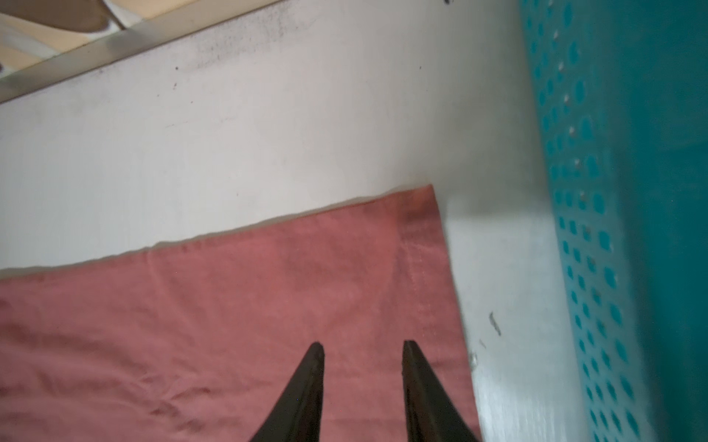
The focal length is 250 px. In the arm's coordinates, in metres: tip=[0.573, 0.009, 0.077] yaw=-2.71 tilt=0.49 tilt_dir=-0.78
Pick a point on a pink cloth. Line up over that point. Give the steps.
Pink cloth: pixel (156, 344)
Spot straight below the gripper: (376, 303)
Offset right in the picture ≈ -0.169 m
Offset up in the picture ≈ -0.041 m
Picture right, in the arm's axes = (cos(yaw), sin(yaw)) = (cos(-2.71), sin(-2.71)) = (-0.908, -0.418)
Picture up, in the arm's axes = (-sin(yaw), cos(yaw)) = (0.418, -0.908)
Move = offset right · picture right + offset up · picture up = -0.169 · (-0.908, -0.418) + (-0.041) · (0.418, -0.908) = (0.136, 0.108) m
New position = tip + move = (0.573, 0.009) + (0.136, 0.108) = (0.709, 0.117) m
Distance to move = √(0.136² + 0.108²) = 0.174 m
Lined up before moving (within 0.02 m)? 0.174 ≥ 0.02, so no
